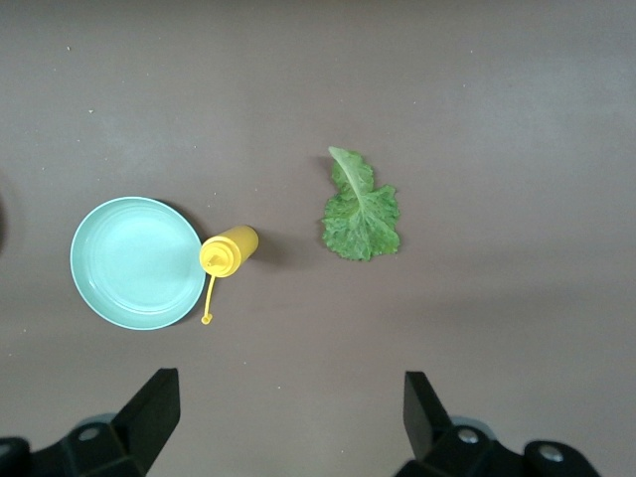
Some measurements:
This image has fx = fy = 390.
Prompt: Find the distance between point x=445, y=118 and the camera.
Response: 543 mm

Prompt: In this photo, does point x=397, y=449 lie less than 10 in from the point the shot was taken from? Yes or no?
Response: no

